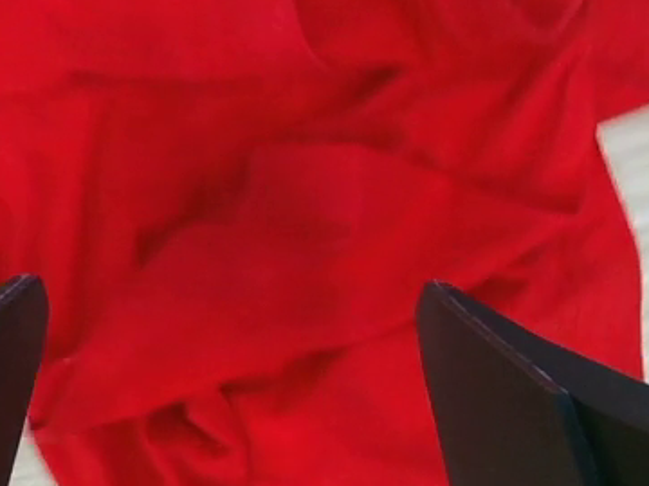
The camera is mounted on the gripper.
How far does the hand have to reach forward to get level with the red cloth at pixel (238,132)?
About 11.7 centimetres, forward only.
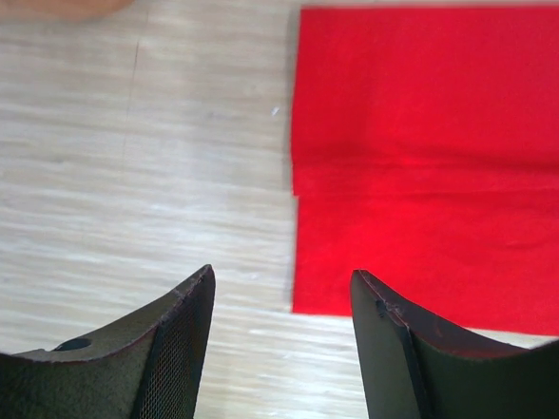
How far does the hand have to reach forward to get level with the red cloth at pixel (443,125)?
About 13.9 centimetres, forward only.
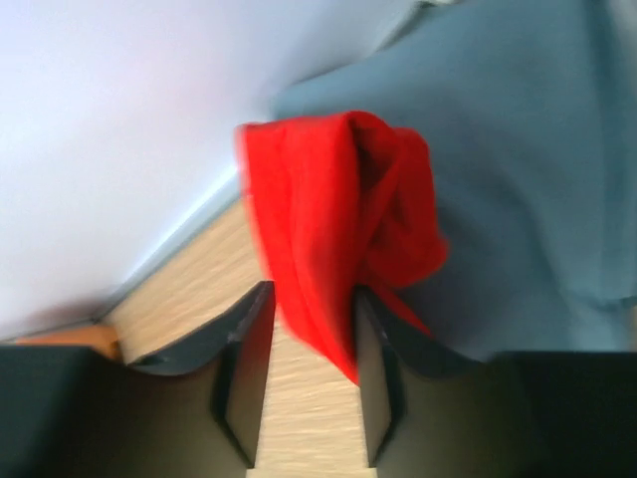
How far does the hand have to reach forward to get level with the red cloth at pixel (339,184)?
About 1.7 centimetres, forward only.
